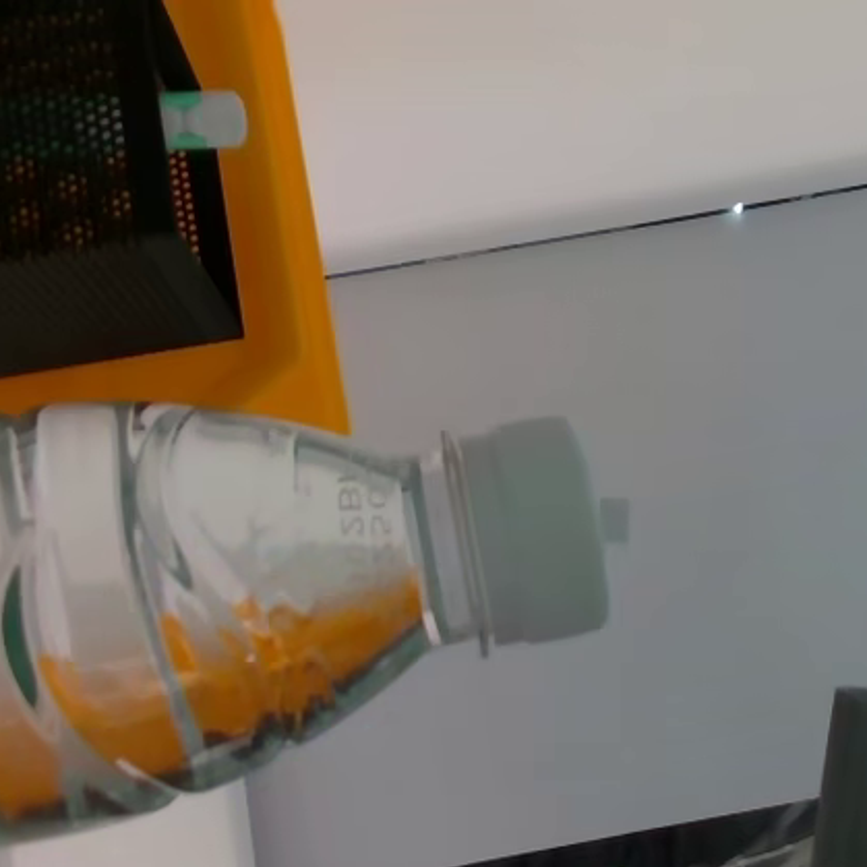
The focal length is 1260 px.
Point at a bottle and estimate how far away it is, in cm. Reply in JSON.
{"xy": [131, 601], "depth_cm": 15.1}
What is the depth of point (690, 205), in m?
0.871
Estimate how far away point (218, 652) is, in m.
0.155
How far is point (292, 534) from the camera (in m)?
0.161
